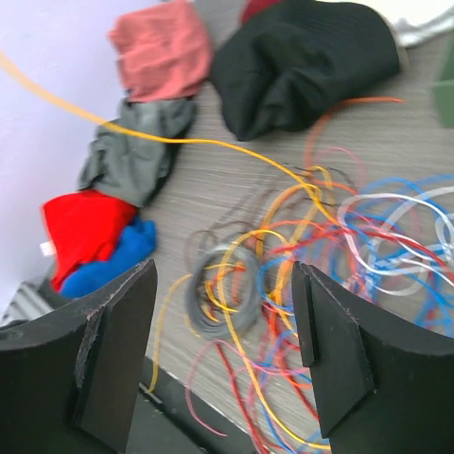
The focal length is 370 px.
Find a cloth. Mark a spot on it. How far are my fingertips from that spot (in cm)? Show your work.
Where the fingertips would meet: at (224, 271), depth ≈ 14.9 cm
Cloth: at (161, 42), depth ≈ 64.8 cm
Forward = object depth - fingertip depth = 64.8 - 14.9 = 49.9 cm
Right of the fingertips ≈ -12.0 cm
Down from the fingertips ≈ -34.3 cm
Straight-line distance = sqrt(forward^2 + right^2 + down^2) = sqrt(49.9^2 + (-12.0)^2 + (-34.3)^2) = 61.7 cm
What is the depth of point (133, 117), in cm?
63.6
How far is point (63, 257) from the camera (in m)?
0.61
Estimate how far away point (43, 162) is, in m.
0.76
